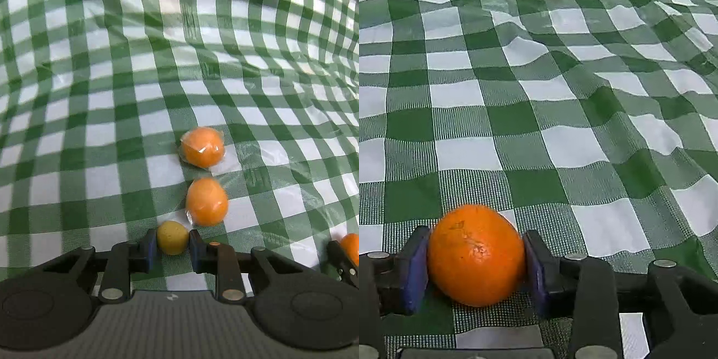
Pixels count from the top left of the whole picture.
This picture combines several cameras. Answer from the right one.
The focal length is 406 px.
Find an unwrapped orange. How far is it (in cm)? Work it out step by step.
Location: (476, 255)
Endpoints: (434, 227), (517, 286)
Span in the image = √((517 - 434)² + (286 - 227)²) = 102 px
Actual span ≈ 3.3 cm
Depth = focal length × actual span / span in the image = 406 × 3.3 / 102 = 13.1 cm
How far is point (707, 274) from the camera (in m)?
0.150
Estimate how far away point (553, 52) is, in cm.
30.4
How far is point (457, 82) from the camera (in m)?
0.272
